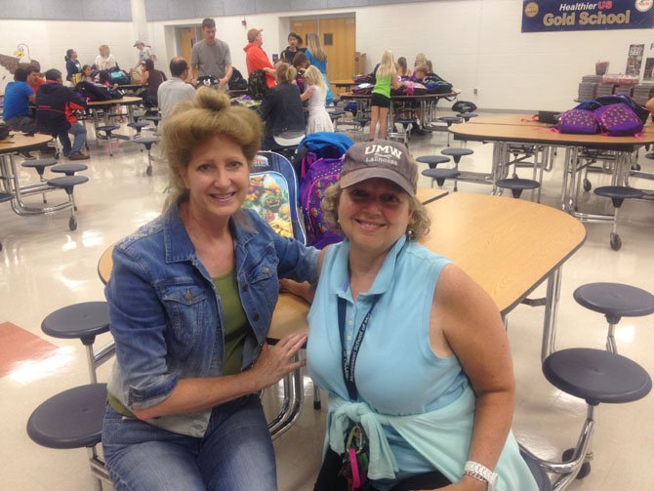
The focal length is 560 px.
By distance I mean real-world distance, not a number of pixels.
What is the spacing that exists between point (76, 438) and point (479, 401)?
112cm

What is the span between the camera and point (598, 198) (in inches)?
231

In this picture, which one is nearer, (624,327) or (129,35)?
(624,327)

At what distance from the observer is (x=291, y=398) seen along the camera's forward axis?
225cm

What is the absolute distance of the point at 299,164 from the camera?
105 inches

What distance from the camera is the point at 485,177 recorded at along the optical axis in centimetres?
577

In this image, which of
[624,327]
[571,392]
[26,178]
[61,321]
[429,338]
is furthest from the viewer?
[26,178]

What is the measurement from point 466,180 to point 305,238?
3.86 m

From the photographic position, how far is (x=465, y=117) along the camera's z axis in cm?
953

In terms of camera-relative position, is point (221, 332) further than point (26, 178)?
No

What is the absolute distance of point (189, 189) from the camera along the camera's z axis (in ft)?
4.81

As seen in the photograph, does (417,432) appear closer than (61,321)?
Yes

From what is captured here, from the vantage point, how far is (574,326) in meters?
3.22

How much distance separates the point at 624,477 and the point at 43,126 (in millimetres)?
8031

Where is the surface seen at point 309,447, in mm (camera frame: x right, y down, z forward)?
(-70, 823, 2291)

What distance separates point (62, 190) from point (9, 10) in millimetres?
10294

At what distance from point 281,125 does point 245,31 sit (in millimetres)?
11228

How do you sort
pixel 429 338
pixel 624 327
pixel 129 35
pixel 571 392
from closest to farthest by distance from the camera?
pixel 429 338
pixel 571 392
pixel 624 327
pixel 129 35

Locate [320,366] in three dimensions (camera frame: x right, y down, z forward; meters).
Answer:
(-0.02, 0.30, 1.37)

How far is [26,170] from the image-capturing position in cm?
797

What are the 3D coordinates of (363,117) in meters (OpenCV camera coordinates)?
(0.62, -2.18, 9.59)

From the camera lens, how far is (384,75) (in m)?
8.09

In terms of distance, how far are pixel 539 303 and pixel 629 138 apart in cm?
256
